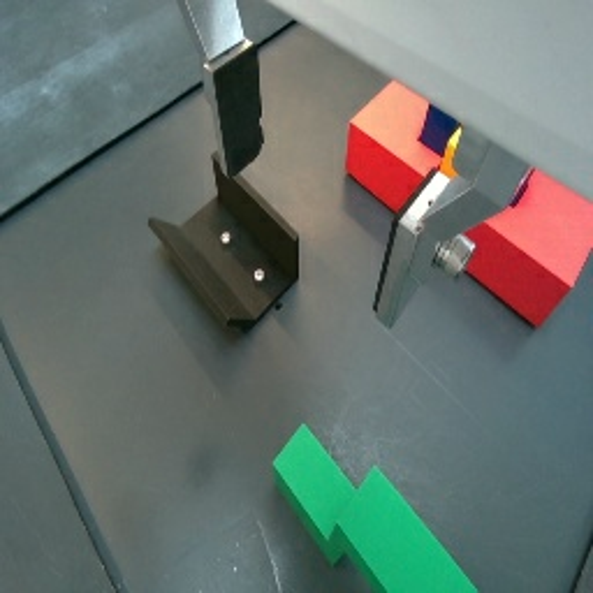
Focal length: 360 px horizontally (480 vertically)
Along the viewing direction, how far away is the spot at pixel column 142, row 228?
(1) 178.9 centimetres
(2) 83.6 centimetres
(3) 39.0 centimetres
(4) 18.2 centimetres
3
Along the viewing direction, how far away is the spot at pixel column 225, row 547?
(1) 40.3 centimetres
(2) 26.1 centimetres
2
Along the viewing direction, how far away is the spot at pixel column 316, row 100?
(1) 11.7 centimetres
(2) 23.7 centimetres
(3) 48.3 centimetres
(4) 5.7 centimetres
3
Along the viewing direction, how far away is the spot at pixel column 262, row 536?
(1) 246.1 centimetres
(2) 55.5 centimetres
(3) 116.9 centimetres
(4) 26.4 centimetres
4
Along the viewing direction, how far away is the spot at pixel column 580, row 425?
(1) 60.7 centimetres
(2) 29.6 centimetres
2
